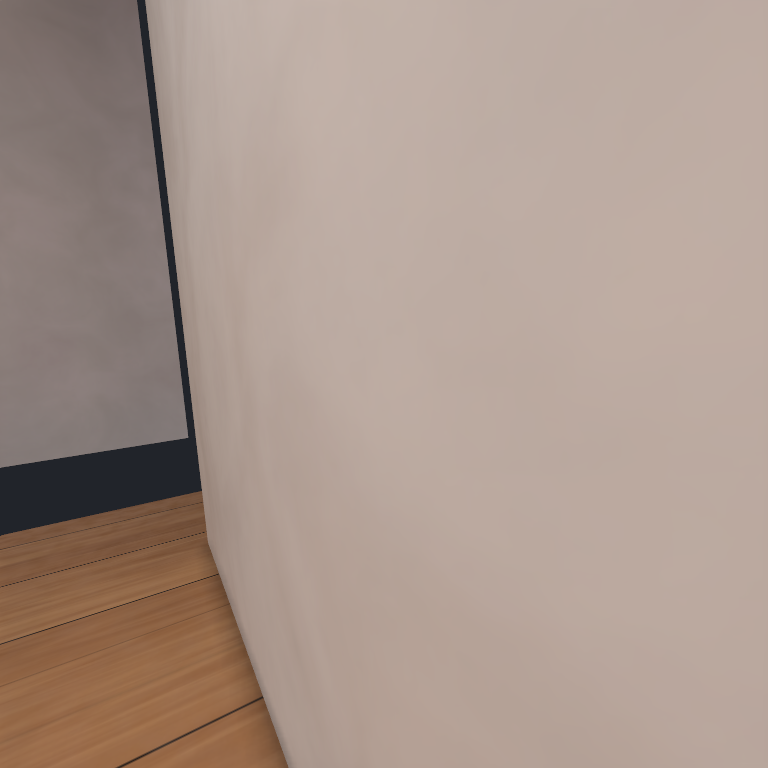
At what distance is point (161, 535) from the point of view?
4.026 ft

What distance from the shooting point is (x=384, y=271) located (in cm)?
19.3

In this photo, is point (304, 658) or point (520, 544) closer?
point (520, 544)

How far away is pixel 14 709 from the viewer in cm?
63.4

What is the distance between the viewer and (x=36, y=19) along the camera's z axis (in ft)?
7.299

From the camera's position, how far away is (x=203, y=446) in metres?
0.982

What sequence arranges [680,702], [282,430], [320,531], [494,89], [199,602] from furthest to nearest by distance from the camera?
[199,602] → [282,430] → [320,531] → [494,89] → [680,702]

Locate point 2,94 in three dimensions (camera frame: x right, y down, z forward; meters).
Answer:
(-2.029, -1.540, 2.170)

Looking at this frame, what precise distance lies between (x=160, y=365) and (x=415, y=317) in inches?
111.22

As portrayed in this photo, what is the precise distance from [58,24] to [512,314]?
3.456 m

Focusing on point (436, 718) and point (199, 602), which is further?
point (199, 602)

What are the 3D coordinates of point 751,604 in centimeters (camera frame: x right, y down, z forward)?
(7.6, 4.6, 8.4)

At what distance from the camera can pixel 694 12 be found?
0.268 ft

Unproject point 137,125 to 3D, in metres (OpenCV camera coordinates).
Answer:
(-1.499, -1.572, 2.481)

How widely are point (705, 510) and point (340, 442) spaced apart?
19.7 cm

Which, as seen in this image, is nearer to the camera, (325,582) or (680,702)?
(680,702)

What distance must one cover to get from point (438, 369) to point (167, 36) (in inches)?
37.52

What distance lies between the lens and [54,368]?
2.335 meters

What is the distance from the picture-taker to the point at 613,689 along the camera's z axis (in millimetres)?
114

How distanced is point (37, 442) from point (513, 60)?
2999 millimetres

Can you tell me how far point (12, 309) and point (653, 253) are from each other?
301.6 cm

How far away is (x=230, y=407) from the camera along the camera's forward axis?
0.597m

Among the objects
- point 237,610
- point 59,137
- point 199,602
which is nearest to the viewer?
point 237,610
